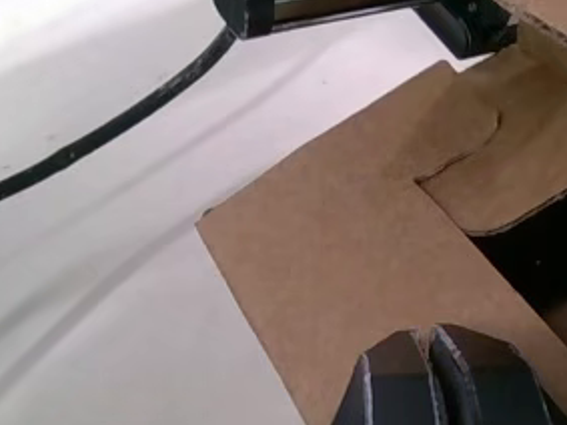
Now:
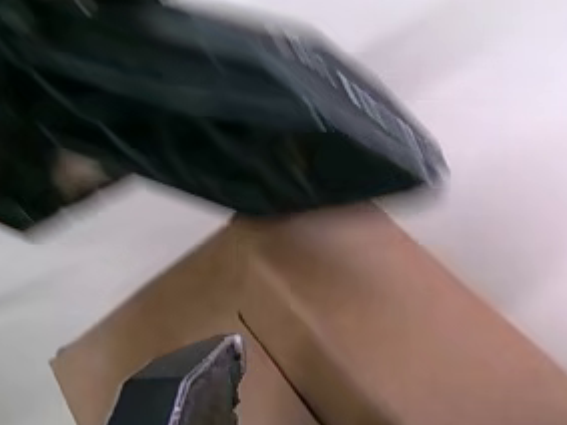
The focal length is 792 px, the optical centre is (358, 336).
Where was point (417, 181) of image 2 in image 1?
moved
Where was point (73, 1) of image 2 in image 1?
out of view
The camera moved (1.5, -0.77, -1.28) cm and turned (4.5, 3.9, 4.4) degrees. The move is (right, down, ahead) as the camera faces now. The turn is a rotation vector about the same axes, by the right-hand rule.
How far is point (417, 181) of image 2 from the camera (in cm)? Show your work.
In image 1: it moved, so can't triangulate
Estimated depth ≈ 11.8 cm
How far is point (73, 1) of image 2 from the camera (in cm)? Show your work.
In image 1: out of view, so can't triangulate
Estimated depth ≈ 13.4 cm
